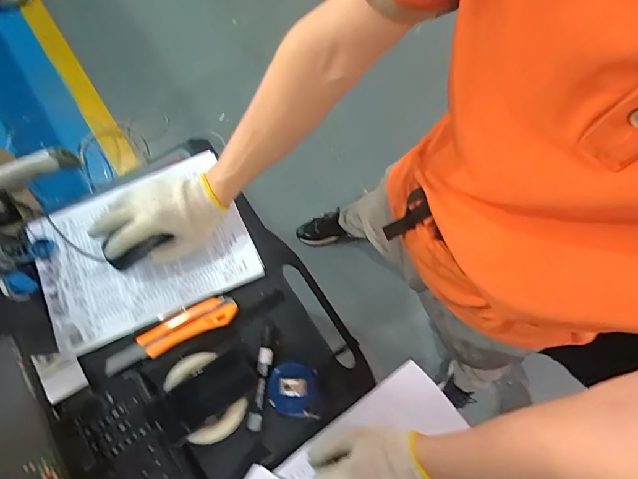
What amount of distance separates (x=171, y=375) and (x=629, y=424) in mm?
478

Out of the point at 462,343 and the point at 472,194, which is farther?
the point at 462,343

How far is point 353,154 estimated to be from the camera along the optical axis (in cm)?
145.2

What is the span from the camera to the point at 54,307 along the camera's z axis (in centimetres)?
56.4

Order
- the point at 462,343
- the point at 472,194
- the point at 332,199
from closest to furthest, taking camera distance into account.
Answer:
the point at 472,194
the point at 462,343
the point at 332,199

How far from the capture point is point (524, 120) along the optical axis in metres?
0.315

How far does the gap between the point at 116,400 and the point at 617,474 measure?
1.737 ft

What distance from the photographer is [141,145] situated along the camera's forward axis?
1723 millimetres

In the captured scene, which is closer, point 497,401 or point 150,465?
point 150,465

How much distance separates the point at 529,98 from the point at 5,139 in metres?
2.166

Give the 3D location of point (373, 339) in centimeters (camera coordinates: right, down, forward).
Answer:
(19.1, 34.9, 140.3)

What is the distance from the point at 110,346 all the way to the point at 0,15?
79.80 inches

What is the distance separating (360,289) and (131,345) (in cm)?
98.0

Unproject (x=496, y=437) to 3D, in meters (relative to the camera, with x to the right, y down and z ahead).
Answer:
(0.167, 0.186, 0.377)

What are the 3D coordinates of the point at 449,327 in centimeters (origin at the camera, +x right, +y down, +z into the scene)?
(23.5, 15.8, 72.3)

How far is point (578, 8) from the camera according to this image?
24.0 centimetres

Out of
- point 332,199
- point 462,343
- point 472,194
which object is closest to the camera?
point 472,194

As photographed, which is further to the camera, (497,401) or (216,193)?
(497,401)

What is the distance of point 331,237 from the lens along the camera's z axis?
4.948 feet

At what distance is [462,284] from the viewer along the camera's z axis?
56.5 centimetres

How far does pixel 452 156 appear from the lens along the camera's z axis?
49.9 centimetres

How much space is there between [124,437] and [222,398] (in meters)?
0.142

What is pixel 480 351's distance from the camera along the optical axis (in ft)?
2.308
